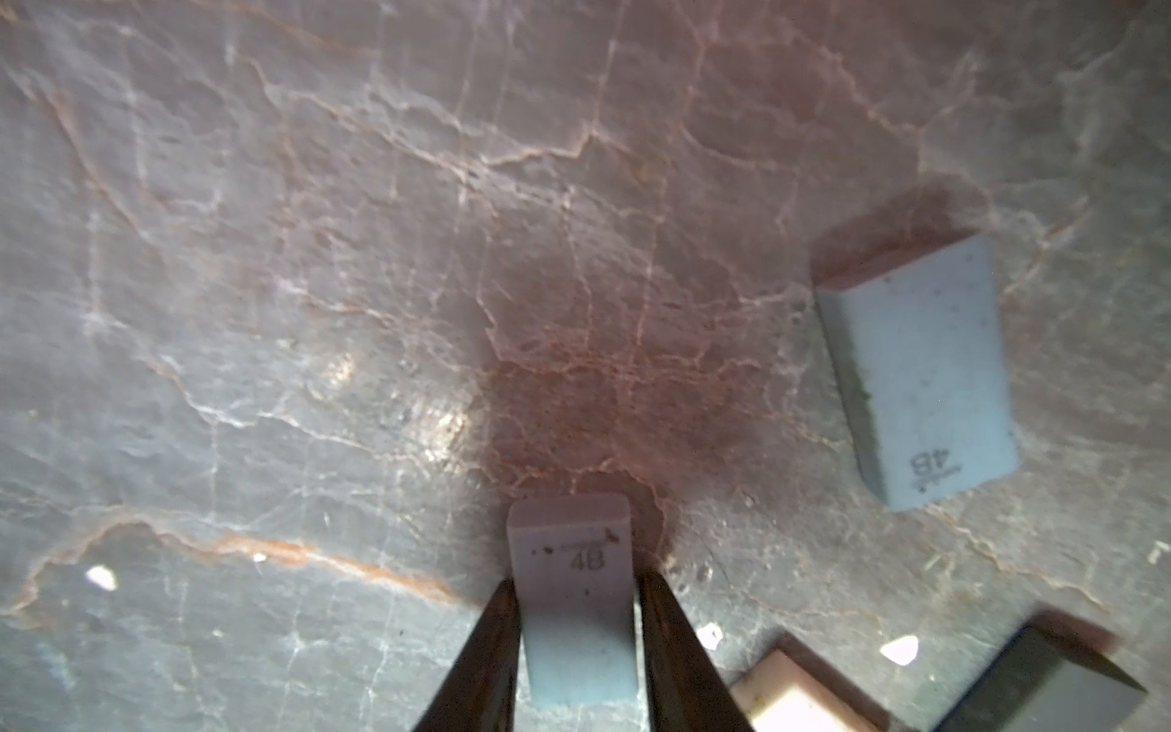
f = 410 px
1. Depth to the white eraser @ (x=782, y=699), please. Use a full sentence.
The distance between the lens and the white eraser @ (x=782, y=699) is 9.3 centimetres.
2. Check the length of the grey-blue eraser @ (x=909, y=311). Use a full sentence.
Taking its longest dimension, the grey-blue eraser @ (x=909, y=311) measures about 4.5 centimetres.
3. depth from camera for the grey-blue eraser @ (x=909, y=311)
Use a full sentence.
The camera is separated from the grey-blue eraser @ (x=909, y=311) by 7.0 centimetres.
